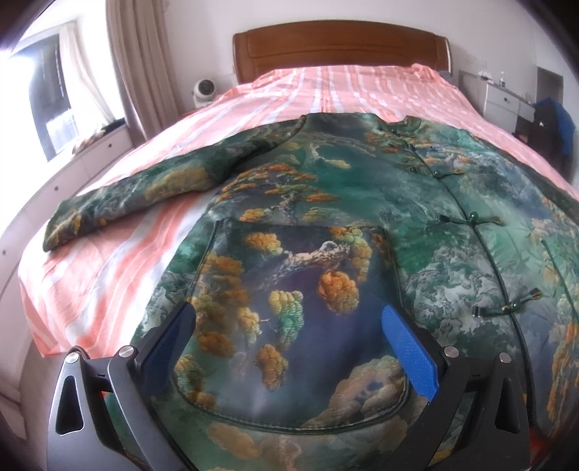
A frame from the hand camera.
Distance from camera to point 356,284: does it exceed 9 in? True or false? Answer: false
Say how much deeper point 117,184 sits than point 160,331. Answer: 9.3 in
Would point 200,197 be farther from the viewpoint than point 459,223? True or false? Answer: true
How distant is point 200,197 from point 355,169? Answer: 7.7 in
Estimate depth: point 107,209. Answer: 9.4 in
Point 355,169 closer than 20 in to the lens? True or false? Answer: true
